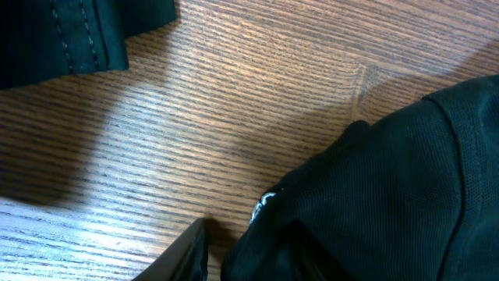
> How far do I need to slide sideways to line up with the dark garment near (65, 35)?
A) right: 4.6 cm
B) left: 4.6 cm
B
